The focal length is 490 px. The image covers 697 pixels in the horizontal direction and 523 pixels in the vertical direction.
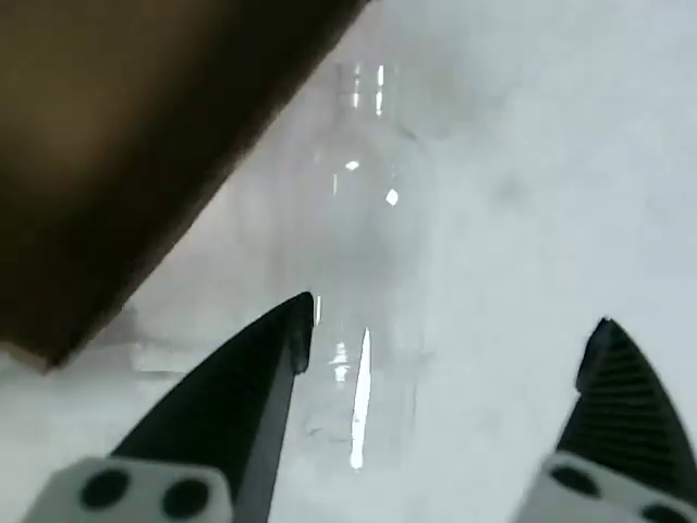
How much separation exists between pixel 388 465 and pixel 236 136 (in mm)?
134

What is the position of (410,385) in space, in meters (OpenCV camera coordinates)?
(0.019, 0.046, 0.183)

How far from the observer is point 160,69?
141mm

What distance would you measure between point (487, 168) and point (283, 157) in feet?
0.22

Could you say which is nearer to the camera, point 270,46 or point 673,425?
point 673,425

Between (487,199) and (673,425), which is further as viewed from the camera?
(487,199)

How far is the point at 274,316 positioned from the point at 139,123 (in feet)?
0.24

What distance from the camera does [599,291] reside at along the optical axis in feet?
0.59

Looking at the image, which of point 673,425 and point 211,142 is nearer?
point 673,425

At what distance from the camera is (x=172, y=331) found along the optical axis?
0.17m

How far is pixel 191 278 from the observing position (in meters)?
0.16

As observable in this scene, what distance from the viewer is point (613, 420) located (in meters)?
0.09

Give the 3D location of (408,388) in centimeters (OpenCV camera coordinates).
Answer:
(1.8, 4.7, 18.4)

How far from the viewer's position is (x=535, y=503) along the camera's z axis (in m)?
0.07

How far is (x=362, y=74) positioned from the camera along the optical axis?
149mm

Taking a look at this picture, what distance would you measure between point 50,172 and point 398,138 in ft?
0.34

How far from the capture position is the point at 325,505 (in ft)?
0.64
